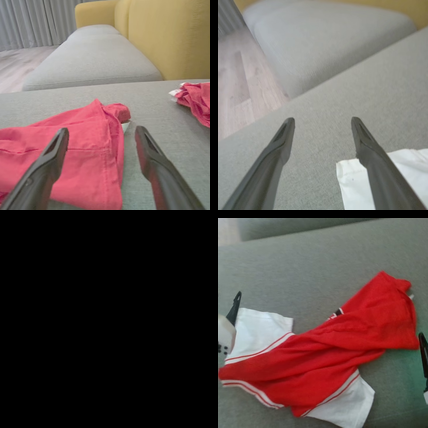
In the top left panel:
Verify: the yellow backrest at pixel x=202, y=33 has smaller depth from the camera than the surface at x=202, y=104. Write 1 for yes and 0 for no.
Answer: 0
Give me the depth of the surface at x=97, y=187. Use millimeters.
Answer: 156 millimeters
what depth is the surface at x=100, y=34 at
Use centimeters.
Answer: 150.3 centimeters
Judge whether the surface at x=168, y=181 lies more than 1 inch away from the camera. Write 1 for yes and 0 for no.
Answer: 1
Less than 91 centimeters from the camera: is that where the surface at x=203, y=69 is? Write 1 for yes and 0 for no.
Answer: 1
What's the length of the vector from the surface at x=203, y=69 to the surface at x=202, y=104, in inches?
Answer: 14.4 inches
